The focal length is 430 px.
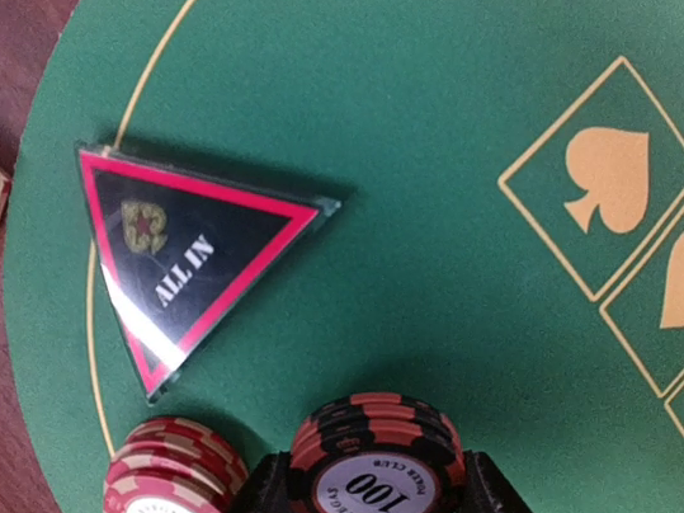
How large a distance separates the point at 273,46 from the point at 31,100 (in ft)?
0.26

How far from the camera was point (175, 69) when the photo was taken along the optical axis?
97 millimetres

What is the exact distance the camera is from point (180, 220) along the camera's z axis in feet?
0.30

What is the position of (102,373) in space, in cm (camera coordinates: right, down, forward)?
(-6.9, 3.3, 10.7)

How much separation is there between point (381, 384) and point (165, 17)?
0.11m

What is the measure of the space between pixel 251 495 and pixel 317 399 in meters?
0.04

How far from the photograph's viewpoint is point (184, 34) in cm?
9.6

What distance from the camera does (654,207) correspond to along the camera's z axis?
0.10 m

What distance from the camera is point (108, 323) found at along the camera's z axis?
0.345ft

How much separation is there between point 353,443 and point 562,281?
0.215 feet

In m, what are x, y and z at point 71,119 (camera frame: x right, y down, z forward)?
(-0.076, -0.037, 0.100)

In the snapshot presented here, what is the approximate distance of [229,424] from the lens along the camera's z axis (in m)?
0.11

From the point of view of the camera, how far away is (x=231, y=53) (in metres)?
0.10

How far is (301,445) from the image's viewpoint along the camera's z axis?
0.09m

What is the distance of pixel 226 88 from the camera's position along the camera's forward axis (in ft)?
0.32

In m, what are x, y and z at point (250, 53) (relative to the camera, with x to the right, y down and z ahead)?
(-0.023, -0.049, 0.097)

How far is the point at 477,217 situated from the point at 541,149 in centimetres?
2.4

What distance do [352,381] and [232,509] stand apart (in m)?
0.04
